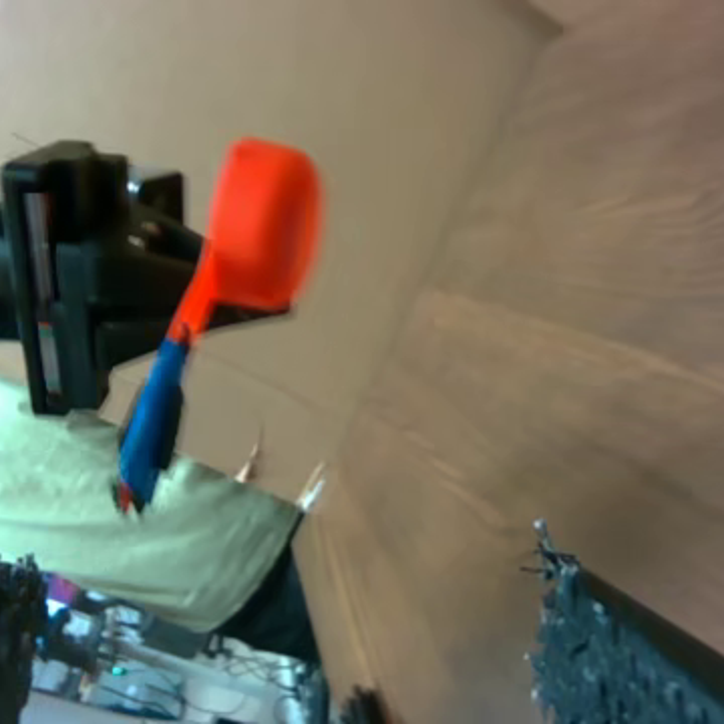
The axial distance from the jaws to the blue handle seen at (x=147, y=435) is 2.9 inches.
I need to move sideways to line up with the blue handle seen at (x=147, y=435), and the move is 1.6 inches left.
